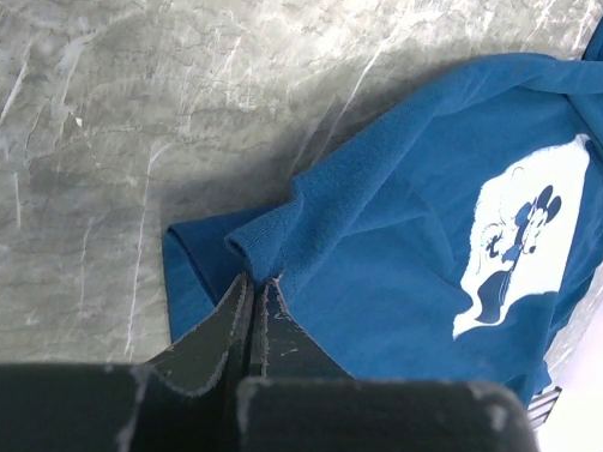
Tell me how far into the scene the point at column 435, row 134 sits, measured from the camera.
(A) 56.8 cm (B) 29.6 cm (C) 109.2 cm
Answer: B
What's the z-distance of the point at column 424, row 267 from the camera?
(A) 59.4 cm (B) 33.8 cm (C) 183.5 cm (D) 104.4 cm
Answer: B
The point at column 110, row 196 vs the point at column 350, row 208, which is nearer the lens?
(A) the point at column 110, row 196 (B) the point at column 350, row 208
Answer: A
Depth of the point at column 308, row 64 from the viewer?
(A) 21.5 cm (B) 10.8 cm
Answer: A
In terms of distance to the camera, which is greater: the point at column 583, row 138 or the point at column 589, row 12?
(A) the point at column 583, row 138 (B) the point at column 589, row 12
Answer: A
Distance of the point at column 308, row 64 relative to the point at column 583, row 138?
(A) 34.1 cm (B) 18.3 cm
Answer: A
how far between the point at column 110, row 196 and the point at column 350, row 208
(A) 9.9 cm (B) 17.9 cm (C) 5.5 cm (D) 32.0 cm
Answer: A
